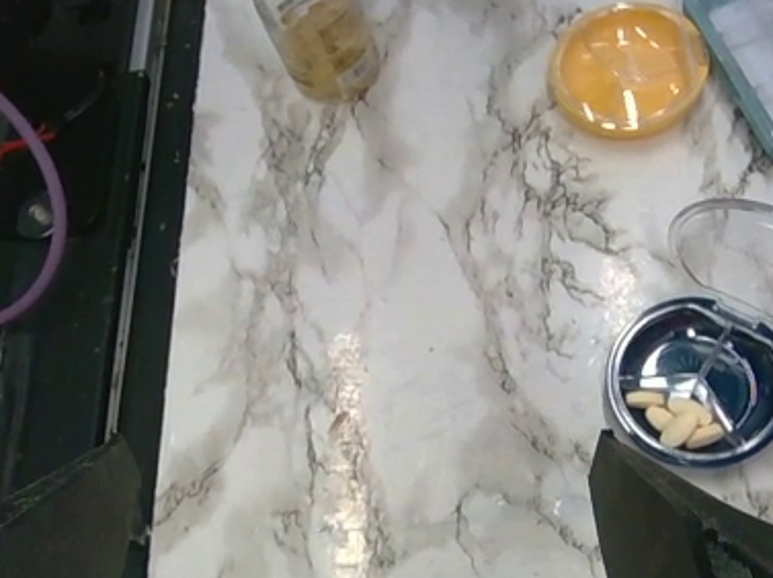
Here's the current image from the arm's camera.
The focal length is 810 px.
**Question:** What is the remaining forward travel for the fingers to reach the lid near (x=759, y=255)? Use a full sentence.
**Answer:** Only counting the approach direction, the lid near (x=759, y=255) is forward of the fingertip plane by 18.7cm.

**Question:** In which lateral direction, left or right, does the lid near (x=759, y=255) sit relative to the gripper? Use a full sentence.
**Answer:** To reach the lid near (x=759, y=255), the hand has to go right.

